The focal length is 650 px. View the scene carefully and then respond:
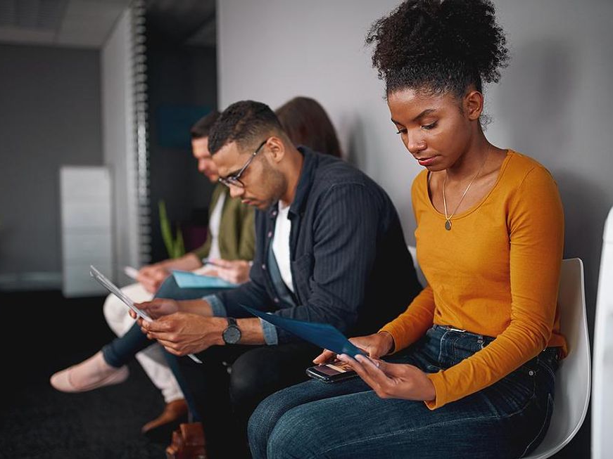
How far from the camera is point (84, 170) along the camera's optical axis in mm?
7063

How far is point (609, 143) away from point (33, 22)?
22.0 ft

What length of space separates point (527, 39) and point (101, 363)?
1676mm

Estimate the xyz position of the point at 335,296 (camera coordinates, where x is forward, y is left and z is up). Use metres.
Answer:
(1.64, -0.07, -0.17)

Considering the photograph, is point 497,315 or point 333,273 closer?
point 497,315

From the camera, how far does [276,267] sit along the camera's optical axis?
1984 millimetres

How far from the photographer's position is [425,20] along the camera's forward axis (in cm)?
128

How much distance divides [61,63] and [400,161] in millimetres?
6703

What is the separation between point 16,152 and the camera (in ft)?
24.9

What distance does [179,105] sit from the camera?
7552mm

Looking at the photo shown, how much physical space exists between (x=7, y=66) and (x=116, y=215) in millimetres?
2285

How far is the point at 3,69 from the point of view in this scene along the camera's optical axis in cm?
753

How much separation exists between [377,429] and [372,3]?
160 centimetres

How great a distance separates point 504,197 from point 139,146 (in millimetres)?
5141

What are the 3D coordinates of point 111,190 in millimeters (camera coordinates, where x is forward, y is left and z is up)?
(7201, 2182, 433)

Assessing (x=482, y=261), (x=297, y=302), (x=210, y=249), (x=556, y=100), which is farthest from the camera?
(x=210, y=249)

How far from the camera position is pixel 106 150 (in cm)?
779

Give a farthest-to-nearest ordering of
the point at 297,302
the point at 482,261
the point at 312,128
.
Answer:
the point at 312,128, the point at 297,302, the point at 482,261

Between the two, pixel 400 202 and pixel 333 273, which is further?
pixel 400 202

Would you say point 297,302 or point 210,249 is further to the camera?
point 210,249

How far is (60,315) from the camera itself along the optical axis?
18.4ft

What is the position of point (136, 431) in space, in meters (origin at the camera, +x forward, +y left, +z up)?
(2.69, 0.71, -0.85)

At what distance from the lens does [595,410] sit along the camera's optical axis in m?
1.12
